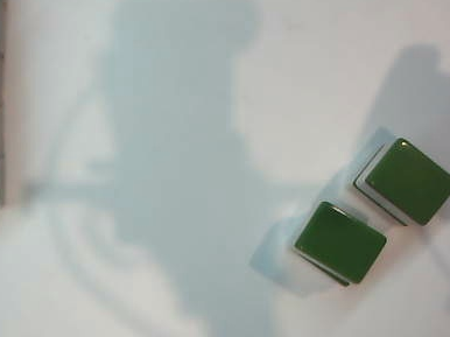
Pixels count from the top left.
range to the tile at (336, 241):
12.1 inches
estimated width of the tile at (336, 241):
1.7 inches
